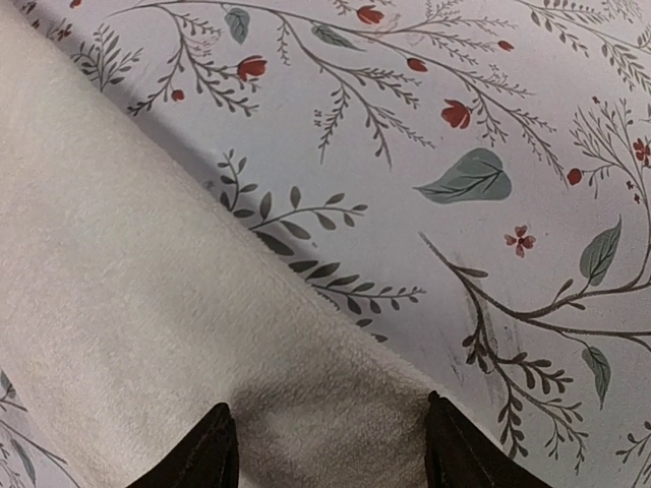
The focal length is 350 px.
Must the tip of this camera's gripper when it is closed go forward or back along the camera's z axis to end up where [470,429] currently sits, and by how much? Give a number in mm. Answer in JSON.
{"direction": "back", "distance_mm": 22}

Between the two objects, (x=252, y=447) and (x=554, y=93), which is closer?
(x=252, y=447)

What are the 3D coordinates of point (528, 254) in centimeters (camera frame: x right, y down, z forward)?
(6.8, 0.4, 10.4)

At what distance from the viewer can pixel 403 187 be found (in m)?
0.108

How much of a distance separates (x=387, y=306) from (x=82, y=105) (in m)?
0.144

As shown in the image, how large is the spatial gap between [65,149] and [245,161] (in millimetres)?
79

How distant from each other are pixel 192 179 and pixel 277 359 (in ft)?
0.206

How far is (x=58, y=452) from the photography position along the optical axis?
91mm

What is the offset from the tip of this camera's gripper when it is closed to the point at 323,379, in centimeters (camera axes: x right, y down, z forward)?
(-0.2, -1.3, 0.1)

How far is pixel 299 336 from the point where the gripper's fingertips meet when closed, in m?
0.027

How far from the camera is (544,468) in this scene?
0.091m

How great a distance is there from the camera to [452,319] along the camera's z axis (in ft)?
0.333

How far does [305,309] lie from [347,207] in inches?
1.34

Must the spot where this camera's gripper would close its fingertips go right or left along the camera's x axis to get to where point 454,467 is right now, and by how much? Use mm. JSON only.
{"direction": "right", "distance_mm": 31}

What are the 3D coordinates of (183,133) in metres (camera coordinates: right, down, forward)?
(-0.052, -0.039, 0.114)

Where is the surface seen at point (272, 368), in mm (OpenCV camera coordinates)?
(-16, 37, 96)

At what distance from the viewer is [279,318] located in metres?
0.097

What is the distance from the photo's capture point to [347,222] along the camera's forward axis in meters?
0.107

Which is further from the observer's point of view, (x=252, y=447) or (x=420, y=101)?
(x=420, y=101)

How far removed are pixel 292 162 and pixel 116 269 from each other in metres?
0.070

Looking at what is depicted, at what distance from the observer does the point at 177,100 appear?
0.117 m

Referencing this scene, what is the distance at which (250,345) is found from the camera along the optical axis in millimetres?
97

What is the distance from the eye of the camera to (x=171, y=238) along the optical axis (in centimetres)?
10.2

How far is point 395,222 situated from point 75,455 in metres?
0.148
